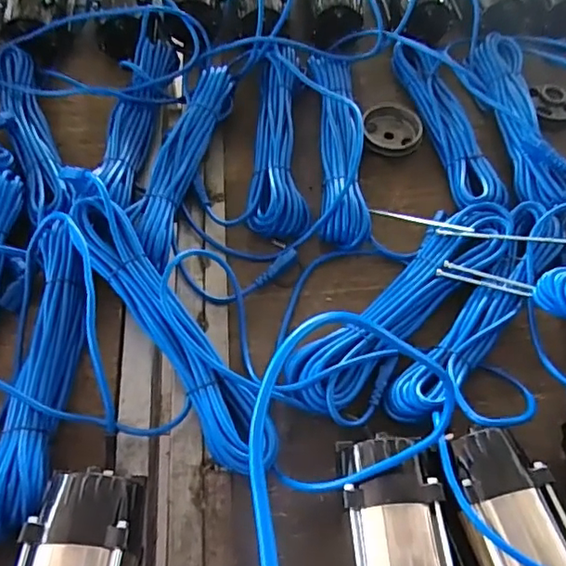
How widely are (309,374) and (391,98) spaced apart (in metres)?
0.504

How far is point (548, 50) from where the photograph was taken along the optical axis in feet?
2.883

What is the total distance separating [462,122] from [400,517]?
1.813 feet

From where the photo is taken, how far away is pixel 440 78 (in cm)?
85.0

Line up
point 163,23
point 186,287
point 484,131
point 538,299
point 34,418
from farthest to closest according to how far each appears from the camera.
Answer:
point 163,23 → point 484,131 → point 186,287 → point 538,299 → point 34,418

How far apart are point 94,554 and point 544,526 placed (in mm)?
381

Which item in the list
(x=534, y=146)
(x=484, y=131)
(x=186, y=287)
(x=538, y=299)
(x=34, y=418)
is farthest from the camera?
(x=484, y=131)

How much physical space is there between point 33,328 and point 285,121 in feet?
1.408

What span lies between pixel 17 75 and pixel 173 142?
291 millimetres

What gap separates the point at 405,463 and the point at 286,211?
35.0cm

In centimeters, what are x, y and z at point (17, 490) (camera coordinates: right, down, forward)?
(-23.8, 18.5, 49.4)

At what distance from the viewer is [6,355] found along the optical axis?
61.0 cm

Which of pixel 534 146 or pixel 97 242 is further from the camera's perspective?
pixel 534 146

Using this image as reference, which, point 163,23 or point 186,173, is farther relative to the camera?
point 163,23

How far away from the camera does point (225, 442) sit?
547 millimetres

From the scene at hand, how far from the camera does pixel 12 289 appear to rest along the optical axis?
641 mm

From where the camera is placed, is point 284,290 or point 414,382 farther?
point 284,290

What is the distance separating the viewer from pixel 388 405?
584 millimetres

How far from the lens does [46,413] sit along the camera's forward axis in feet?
1.794

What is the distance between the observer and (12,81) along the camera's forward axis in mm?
809

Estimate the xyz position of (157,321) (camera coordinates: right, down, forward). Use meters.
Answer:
(-0.133, 0.041, 0.585)

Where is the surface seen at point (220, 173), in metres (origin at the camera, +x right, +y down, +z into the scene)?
(-0.088, -0.154, 0.780)

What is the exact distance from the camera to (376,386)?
59.4 centimetres
